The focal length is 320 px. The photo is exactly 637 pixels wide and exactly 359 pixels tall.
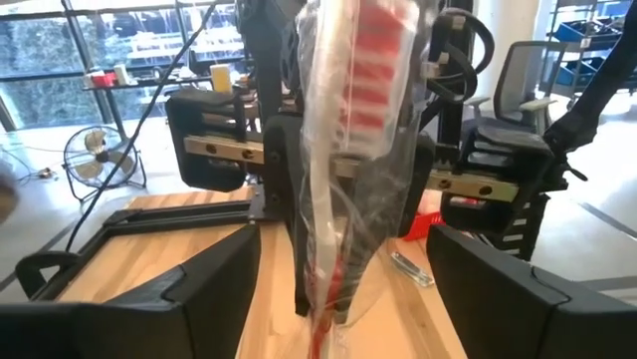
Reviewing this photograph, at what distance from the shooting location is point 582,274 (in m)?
1.618

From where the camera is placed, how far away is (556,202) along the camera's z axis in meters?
2.261

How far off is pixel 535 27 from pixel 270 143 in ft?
14.122

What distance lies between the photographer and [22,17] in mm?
3808

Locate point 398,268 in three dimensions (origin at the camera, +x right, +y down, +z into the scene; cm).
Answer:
(12.8, 14.1, 52.8)

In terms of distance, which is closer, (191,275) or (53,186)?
(191,275)

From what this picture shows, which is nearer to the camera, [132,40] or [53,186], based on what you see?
[53,186]

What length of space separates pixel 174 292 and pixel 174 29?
15.053 feet

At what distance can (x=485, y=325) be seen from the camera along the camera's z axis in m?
0.077

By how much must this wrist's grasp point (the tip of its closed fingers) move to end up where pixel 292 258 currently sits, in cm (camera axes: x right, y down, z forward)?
(-6.0, 11.6, 46.4)

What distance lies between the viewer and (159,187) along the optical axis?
2844 millimetres

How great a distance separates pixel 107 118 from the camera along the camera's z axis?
401.1 cm

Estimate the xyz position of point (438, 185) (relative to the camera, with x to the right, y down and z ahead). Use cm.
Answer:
(6.0, 0.2, 16.3)

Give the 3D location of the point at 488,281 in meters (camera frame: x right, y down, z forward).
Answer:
(0.039, 0.023, 0.075)

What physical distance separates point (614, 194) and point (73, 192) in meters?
4.327

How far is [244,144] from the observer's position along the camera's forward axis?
0.555 feet

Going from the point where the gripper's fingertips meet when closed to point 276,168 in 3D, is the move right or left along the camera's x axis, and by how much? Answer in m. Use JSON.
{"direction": "left", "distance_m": 0.031}

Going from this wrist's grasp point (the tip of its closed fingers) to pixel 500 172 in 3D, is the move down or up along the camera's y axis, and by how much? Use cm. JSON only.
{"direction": "up", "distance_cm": 2.4}

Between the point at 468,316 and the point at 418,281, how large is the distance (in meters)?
0.444

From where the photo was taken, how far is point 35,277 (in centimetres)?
56.4

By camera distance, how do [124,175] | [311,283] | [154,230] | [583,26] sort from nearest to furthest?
[311,283]
[154,230]
[124,175]
[583,26]

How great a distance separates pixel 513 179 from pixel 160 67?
4.573 metres

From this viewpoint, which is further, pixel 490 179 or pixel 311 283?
pixel 490 179

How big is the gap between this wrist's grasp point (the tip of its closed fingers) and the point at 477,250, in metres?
0.040

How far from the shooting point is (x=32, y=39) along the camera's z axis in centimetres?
388.2

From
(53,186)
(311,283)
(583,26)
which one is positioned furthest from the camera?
(583,26)

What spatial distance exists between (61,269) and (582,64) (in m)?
4.697
